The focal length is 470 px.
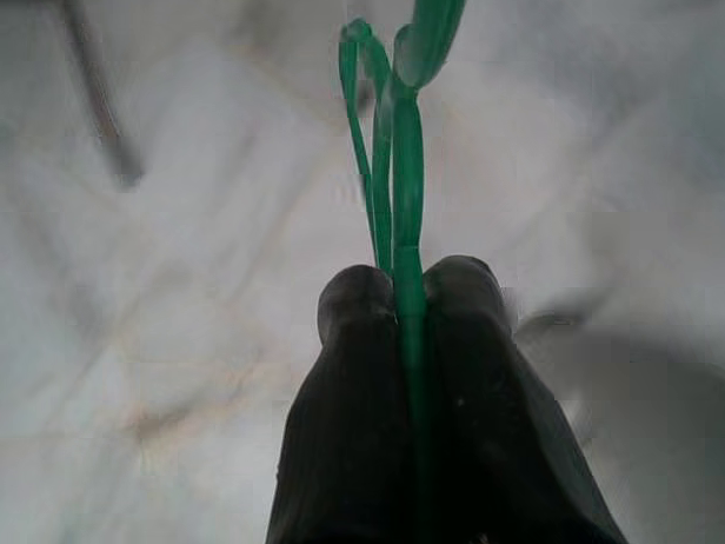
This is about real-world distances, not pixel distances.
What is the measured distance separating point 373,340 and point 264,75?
61.8 cm

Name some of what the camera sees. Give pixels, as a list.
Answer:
- green plastic hanger (396, 140)

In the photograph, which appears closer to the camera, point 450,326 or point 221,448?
point 450,326

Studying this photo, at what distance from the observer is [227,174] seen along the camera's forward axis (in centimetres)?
63.3

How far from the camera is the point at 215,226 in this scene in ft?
2.105

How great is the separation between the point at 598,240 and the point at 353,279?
583 millimetres

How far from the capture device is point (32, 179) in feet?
2.287

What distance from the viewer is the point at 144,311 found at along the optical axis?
0.666 m

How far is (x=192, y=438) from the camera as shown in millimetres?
668

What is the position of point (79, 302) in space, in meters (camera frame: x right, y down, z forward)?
(-0.409, 0.044, 0.685)

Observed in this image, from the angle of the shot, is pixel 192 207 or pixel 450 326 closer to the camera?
pixel 450 326

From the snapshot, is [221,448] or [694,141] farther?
[221,448]

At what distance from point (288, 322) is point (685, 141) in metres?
0.546

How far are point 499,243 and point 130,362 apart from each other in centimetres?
53.6

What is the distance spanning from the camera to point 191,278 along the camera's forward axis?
652 mm

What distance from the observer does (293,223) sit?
2.060 ft

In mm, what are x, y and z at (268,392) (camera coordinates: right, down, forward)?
(-127, 165, 649)

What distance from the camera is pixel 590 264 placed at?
1.934 ft
